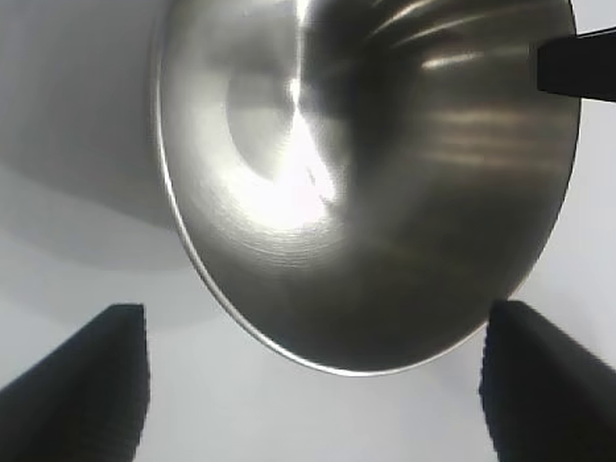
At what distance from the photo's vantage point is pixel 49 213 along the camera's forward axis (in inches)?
11.86

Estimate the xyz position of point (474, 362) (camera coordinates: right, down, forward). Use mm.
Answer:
(117, 92, 481)

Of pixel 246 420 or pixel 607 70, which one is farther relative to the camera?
pixel 246 420

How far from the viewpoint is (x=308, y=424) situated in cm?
40.6

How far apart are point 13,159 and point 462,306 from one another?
0.200m

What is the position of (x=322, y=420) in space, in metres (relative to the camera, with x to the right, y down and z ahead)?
(0.009, 0.112, 0.412)

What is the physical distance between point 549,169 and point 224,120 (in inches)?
5.99

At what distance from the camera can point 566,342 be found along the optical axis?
10.3cm

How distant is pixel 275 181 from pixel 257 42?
0.224 ft

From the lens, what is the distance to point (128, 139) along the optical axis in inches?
12.39

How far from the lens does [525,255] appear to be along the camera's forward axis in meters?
0.304

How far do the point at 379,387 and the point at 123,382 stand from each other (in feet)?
1.110

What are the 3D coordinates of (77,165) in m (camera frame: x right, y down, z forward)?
(-0.102, -0.029, 0.304)

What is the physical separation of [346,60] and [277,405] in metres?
0.195

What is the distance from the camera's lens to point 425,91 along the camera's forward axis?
0.336 m

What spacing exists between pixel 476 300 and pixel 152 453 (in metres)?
0.181

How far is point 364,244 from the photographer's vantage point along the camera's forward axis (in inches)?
13.11

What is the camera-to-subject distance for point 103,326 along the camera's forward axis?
0.357 feet

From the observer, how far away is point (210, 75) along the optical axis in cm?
30.9
